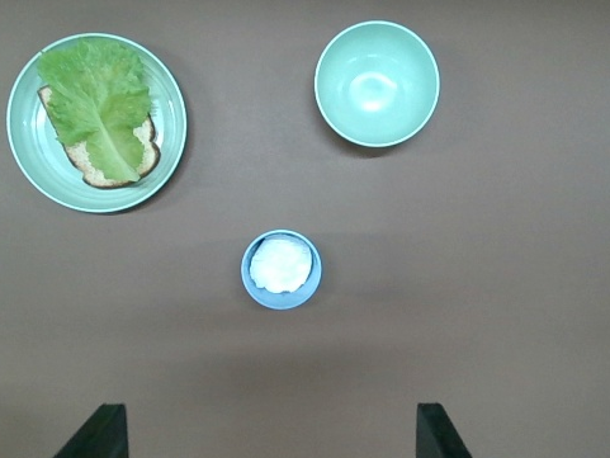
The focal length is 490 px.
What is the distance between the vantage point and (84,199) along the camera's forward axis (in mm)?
564

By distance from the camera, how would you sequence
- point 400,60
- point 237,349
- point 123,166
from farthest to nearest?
point 237,349, point 400,60, point 123,166

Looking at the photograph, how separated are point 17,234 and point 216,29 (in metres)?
0.337

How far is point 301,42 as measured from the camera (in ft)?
1.891

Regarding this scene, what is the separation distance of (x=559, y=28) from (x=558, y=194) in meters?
0.199

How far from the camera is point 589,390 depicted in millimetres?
609

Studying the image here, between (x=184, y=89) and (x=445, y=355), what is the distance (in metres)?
0.448

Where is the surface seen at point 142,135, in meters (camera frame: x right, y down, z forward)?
(-0.185, -0.107, 0.558)

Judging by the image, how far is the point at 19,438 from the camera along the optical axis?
590 mm

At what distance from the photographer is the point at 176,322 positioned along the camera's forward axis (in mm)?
589

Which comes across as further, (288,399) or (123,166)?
(288,399)

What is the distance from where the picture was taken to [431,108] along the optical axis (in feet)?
1.742

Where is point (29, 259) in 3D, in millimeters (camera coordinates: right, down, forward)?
(-327, 36, 580)

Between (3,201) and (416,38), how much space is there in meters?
0.511

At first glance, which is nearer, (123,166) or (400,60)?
(123,166)

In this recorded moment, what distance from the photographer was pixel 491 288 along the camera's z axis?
0.598m

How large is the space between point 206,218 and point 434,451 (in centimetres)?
48.6

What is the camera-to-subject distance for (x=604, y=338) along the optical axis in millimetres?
606

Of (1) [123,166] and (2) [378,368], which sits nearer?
(1) [123,166]

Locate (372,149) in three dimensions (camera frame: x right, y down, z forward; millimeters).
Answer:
(80, -95, 586)

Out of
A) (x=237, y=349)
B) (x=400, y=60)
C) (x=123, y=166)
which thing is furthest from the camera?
(x=237, y=349)

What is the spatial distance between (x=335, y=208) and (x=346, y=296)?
0.349ft

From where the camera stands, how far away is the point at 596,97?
59.1 cm
